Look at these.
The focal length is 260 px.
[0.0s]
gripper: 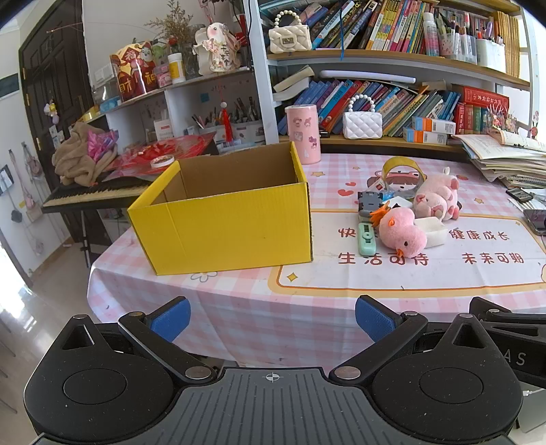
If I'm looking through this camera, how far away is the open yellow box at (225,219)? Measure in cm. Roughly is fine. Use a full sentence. Measured from the camera, the open yellow box at (225,219) is 32 centimeters away.
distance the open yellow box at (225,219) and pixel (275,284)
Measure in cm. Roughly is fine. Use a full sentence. The distance from the open yellow box at (225,219) to pixel (275,284) is 11 centimeters.
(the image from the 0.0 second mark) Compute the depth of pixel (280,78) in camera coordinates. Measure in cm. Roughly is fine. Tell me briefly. The camera is separated from pixel (280,78) by 77 centimeters.
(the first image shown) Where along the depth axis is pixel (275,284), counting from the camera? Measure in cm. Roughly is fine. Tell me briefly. The distance between the lens and pixel (275,284) is 33 centimeters.
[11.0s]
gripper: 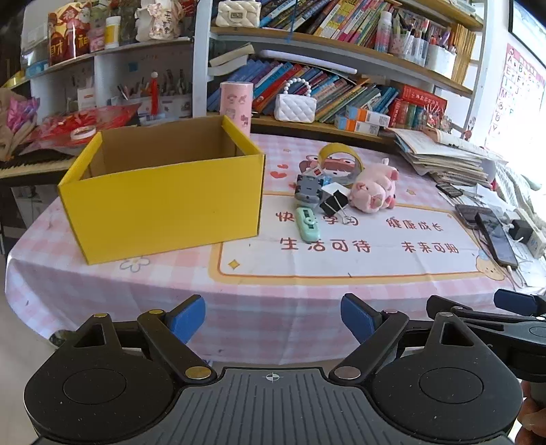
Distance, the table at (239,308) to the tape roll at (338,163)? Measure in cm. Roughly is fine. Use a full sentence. Between the table at (239,308) and the tape roll at (338,163), the distance is 47 centimeters.
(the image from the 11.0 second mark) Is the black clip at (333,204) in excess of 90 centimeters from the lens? No
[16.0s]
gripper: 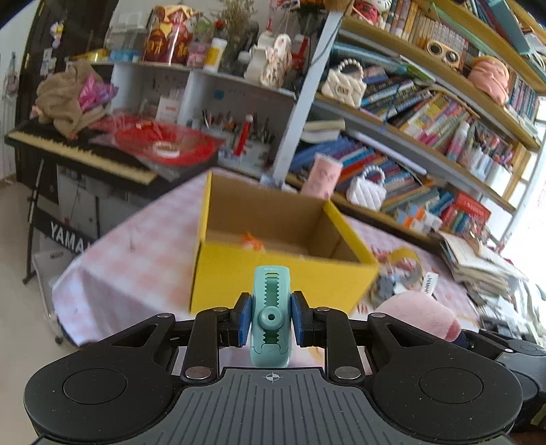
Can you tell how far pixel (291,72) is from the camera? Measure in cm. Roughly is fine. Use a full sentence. The estimated depth of pixel (291,72) from the camera is 72 centimeters.
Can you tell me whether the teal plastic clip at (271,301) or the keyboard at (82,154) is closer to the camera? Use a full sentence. Out of the teal plastic clip at (271,301) and the keyboard at (82,154), closest to the camera is the teal plastic clip.
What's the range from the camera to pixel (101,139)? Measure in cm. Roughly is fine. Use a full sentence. In this image, the depth of pixel (101,139) is roughly 59 centimeters.
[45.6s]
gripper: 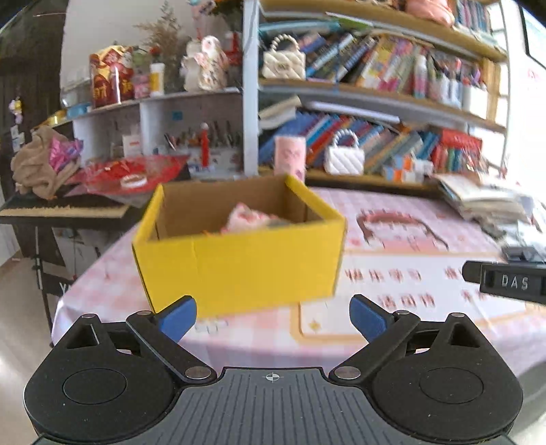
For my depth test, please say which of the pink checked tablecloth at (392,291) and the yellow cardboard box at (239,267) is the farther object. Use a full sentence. Looking at the pink checked tablecloth at (392,291) and the yellow cardboard box at (239,267), the one further back is the pink checked tablecloth.
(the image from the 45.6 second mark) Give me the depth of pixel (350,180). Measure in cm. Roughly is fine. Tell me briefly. The scene depth at pixel (350,180) is 77 centimeters.
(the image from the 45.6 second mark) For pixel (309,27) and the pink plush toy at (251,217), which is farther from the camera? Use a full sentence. For pixel (309,27) versus the pink plush toy at (251,217), the deeper object is pixel (309,27).
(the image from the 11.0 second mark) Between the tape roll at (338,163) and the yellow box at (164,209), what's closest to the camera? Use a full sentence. Depth-wise, of the tape roll at (338,163) and the yellow box at (164,209), the nearer is the yellow box.
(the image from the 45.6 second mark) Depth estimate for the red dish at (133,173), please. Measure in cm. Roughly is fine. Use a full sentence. The red dish at (133,173) has a depth from the camera of 70 centimeters.
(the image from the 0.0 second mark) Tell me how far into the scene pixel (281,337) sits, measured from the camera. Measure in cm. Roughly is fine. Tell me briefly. From the lens, pixel (281,337) is about 34 centimeters away.
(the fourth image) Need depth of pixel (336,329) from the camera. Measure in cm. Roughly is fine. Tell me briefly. In camera coordinates, pixel (336,329) has a depth of 30 centimeters.
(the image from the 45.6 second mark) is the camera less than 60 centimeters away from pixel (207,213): Yes
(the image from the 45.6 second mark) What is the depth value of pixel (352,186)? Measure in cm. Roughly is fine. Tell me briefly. Looking through the camera, pixel (352,186) is about 79 centimeters away.
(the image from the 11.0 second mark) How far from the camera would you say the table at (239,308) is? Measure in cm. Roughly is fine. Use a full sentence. In camera coordinates, the table at (239,308) has a depth of 29 centimeters.
